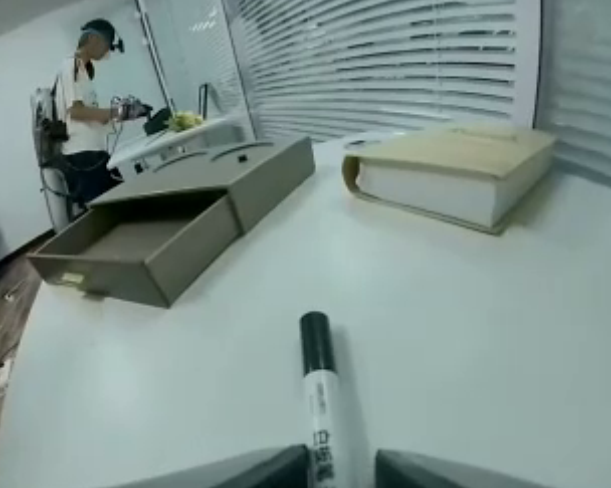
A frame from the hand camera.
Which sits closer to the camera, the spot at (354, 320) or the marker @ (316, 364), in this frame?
marker @ (316, 364)
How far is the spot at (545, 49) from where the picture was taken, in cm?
28.7
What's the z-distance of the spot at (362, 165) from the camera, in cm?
30.1
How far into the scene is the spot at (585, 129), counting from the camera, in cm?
27.7
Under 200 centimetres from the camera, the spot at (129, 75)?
Nope
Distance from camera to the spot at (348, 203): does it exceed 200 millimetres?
Yep
